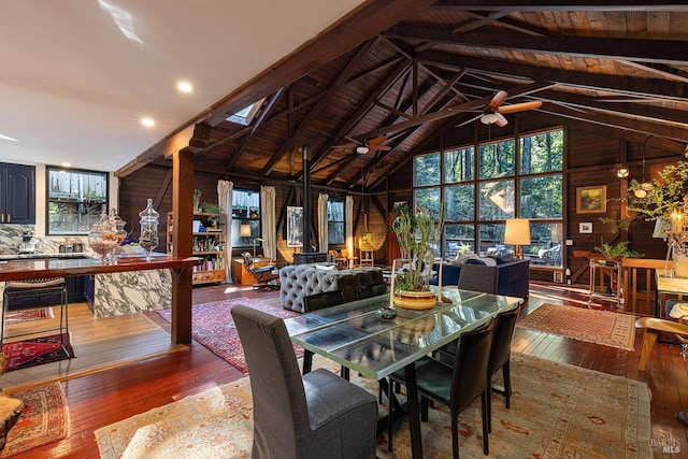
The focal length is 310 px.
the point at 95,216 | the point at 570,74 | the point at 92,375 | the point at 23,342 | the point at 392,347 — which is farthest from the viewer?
the point at 95,216

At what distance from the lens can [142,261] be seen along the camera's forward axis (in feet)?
9.96

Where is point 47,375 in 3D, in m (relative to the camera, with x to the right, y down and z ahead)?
(-2.63, 1.30, 2.73)

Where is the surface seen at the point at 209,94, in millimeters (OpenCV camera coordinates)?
(-1185, -1190, 2705)

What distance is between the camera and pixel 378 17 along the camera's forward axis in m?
1.56

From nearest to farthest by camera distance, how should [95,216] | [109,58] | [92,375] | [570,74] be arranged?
1. [109,58]
2. [92,375]
3. [570,74]
4. [95,216]

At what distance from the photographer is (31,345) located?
3.43 metres

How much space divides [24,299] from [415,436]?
6247 millimetres

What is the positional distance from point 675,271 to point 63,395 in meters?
6.38

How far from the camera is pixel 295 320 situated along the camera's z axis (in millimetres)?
2064

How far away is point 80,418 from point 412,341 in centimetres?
236

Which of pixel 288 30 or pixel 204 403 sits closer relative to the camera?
pixel 288 30

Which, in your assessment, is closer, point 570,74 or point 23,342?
point 23,342

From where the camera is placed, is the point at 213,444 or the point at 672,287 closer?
the point at 213,444

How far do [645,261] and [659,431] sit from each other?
3.59 meters

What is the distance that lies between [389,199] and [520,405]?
29.7ft

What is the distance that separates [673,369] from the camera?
115 inches

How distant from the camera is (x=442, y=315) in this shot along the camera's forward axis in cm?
220

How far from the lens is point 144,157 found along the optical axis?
4785 millimetres

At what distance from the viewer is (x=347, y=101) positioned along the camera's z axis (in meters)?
7.40

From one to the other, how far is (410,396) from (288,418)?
0.72 metres

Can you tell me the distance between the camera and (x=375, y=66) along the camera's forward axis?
6.49 metres

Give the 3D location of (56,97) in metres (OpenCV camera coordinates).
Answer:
(-2.59, -1.19, 2.77)
